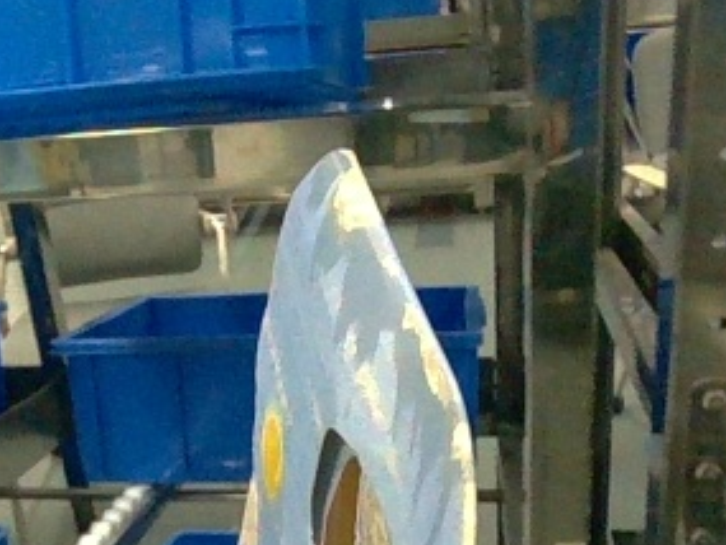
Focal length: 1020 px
Which is nearest the camera out of the surface at (21, 403) and the surface at (719, 128)?
=> surface at (719, 128)
How far from the camera would you say the surface at (136, 378) is in centimetres? Digits only.
=> 108.7
From this vantage point, how far off is the surface at (526, 148) in centimetres? Digits only.
=> 58.2
camera to the surface at (21, 133) distance pls
[centimetres] Digits only.
=> 60.5
Is it more than 97 cm from the camera to the surface at (227, 182)? (yes/no)
=> No.
Say how far the surface at (719, 128) is from the surface at (538, 138). [centimetres] Digits only.
=> 10.1
How far does the camera sit from the surface at (538, 138) in centimetres? Digits only.
=> 58.0
Between the surface at (526, 148) and the surface at (227, 182), what's the distance in centimetres? Digits only.
=> 16.5
